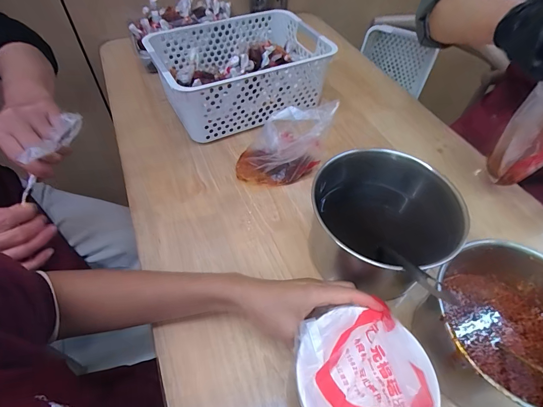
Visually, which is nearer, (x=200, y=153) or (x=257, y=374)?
(x=257, y=374)

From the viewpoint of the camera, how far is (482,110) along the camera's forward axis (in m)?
0.756

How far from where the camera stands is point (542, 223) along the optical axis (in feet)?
1.612

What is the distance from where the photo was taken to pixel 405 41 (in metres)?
0.960

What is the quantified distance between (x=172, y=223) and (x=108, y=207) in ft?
1.084

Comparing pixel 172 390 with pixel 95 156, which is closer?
pixel 172 390

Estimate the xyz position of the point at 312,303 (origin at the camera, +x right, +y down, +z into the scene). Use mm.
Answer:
(42, 103, 331)

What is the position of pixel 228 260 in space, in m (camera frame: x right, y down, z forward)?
(-0.058, 0.078, 0.436)

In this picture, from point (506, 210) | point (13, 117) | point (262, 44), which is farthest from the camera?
point (262, 44)

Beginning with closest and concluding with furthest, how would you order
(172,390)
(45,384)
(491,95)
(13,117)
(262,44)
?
(45,384)
(172,390)
(13,117)
(262,44)
(491,95)

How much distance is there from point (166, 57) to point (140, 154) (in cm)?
20.0

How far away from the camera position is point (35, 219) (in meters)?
0.427

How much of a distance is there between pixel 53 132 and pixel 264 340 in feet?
1.219

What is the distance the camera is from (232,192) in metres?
0.507

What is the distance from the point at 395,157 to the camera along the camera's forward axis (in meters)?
0.407

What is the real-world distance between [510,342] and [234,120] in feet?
1.574

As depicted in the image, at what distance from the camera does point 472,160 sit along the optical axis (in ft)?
1.815

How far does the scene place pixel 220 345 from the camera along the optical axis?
0.363 meters

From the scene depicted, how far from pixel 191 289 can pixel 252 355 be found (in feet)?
0.338

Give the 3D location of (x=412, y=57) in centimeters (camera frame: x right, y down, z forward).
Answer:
(43.2, -44.7, 98.4)

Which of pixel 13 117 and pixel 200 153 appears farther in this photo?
pixel 200 153

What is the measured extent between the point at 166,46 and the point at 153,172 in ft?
0.801

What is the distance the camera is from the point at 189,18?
0.682m
